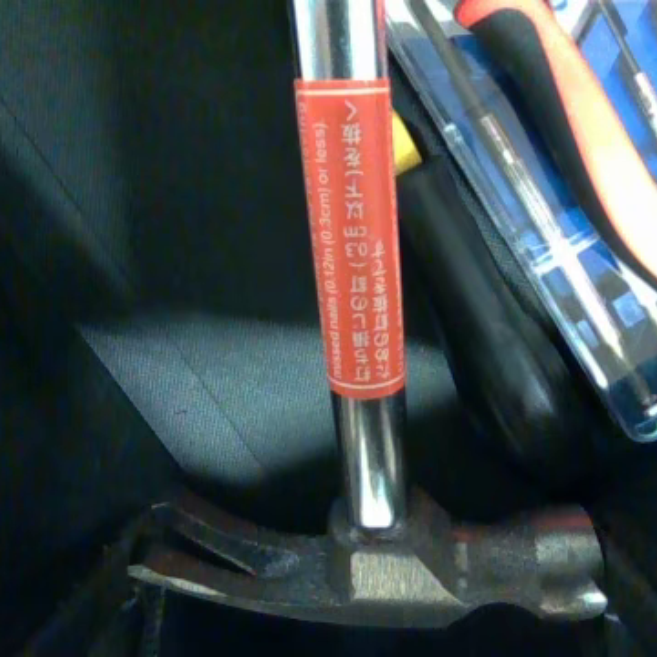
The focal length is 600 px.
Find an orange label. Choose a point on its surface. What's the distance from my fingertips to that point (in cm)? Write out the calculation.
Where the fingertips would meet: pixel (372, 538), depth ≈ 9.5 cm
Orange label: pixel (344, 106), depth ≈ 5.8 cm
Forward = object depth − fingertip depth = 5.8 − 9.5 = -3.7 cm
Right of the fingertips ≈ -0.2 cm
Down from the fingertips ≈ -5.5 cm
Distance = √(forward² + right² + down²) = √((-3.7)² + (-0.2)² + (-5.5)²) = 6.6 cm
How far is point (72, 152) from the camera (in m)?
0.13
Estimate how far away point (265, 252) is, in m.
0.14
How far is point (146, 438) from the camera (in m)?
0.14
